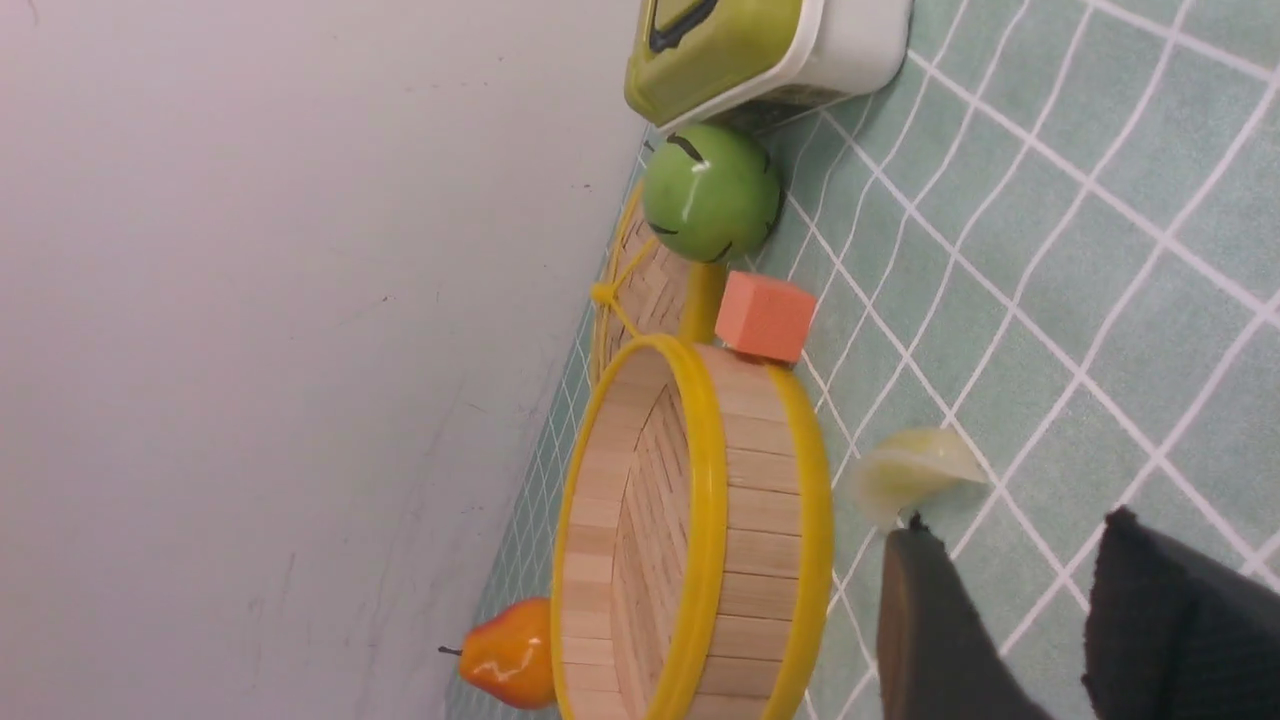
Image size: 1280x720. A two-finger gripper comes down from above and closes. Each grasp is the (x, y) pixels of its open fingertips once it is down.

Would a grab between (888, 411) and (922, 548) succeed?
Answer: Yes

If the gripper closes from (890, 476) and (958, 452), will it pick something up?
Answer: No

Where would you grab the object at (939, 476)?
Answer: [[903, 419], [916, 521]]

